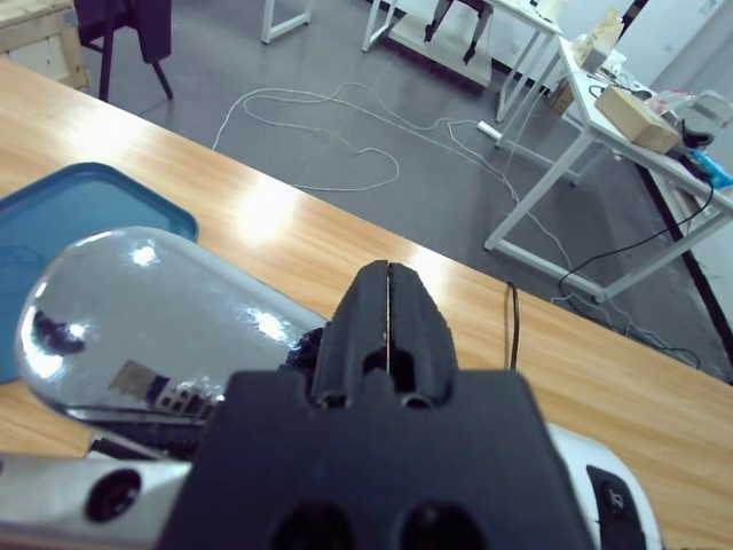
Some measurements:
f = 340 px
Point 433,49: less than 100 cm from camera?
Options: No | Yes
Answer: No
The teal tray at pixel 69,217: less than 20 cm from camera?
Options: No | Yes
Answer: No
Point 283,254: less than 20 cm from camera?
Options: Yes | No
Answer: No
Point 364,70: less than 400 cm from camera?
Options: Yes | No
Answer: Yes
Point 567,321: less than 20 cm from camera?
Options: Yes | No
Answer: No
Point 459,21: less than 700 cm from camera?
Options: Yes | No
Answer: Yes
